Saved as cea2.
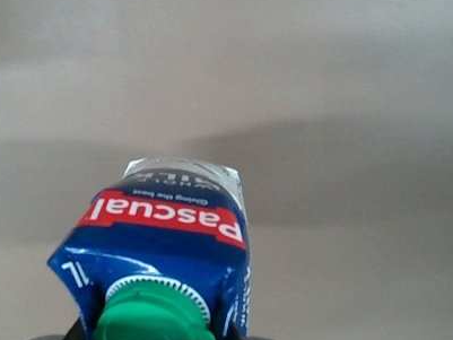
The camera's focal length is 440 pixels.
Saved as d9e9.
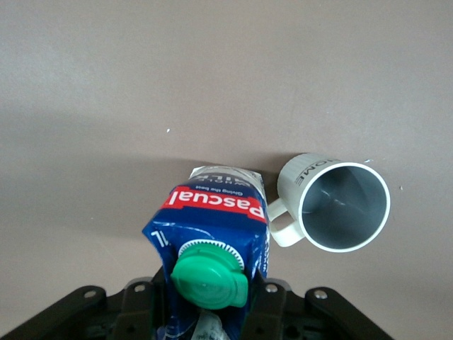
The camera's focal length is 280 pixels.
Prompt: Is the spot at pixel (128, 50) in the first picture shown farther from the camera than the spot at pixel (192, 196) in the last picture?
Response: yes

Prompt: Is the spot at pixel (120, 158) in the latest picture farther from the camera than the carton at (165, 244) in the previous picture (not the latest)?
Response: yes

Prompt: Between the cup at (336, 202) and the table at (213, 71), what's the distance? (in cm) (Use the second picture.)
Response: 20.2

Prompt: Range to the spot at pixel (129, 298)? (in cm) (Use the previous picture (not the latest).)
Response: 11.7

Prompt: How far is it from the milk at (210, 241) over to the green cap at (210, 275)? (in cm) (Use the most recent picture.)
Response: 1.4

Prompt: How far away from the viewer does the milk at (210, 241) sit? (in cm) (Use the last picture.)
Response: 12.3

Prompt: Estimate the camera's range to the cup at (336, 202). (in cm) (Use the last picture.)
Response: 31.1

